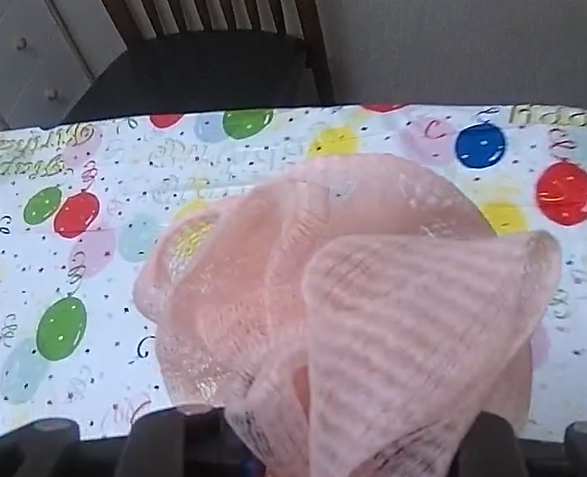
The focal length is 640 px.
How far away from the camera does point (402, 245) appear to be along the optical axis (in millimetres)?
108

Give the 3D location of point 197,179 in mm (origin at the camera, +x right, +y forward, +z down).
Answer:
(-74, 499, -45)

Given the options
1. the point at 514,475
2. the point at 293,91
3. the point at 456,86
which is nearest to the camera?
the point at 514,475

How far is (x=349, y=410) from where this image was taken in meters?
0.095

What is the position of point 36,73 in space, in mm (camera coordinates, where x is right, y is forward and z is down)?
(-500, 1169, -316)

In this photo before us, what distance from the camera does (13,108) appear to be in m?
1.105

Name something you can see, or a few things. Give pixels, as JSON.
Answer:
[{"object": "pink mesh puff", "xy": [339, 299]}]

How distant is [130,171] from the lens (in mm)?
524

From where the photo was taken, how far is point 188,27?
1212 millimetres

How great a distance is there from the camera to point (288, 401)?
0.331 feet

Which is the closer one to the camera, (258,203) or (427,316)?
(427,316)

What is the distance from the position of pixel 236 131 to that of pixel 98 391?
23.1 centimetres

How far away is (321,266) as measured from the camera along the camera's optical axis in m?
0.107

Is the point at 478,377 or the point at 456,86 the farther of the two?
the point at 456,86

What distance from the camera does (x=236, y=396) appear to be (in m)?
0.109

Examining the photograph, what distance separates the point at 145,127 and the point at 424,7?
0.773m

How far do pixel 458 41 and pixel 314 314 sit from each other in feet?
3.968

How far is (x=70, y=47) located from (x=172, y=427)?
1.351 m
